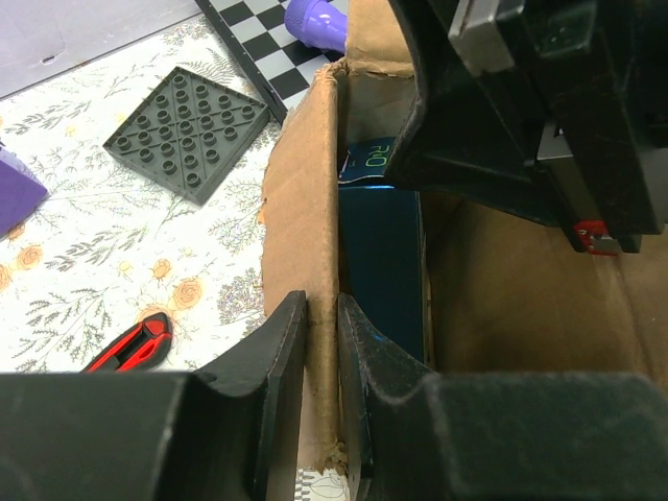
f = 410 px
### pixel 25,170 further from lens than pixel 637,157
yes

### Checking: how far is pixel 279,165 from my camera right now in millimetres?
194 mm

### What's the distance between pixel 503,297 and pixel 279,165 in millimetres?
136 mm

### I need to know: is pixel 503,297 over 150 mm from the camera?
yes

### At what distance from the camera does pixel 436,63 appear in millimetres?
96 mm

### distance camera pixel 629,216
In millimetres, please.
94 mm

### Next, the distance between pixel 637,157 and pixel 436,63. In millimetres, please.
47 mm

### I'm wondering how far pixel 629,216 is from pixel 92,331. In millimetres, please.
406 mm

